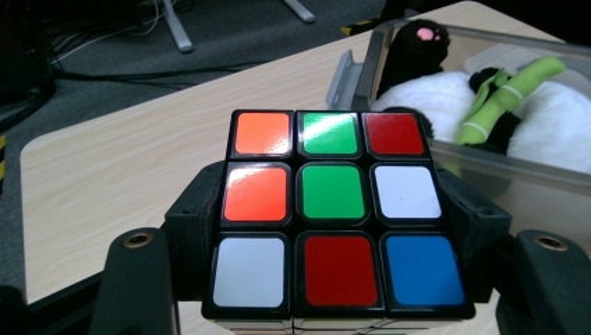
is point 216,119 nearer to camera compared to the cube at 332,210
no
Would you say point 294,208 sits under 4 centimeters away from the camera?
no
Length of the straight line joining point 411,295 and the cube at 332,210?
2.7 centimeters
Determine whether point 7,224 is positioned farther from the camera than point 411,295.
yes
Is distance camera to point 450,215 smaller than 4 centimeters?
no
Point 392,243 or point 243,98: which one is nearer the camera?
point 392,243
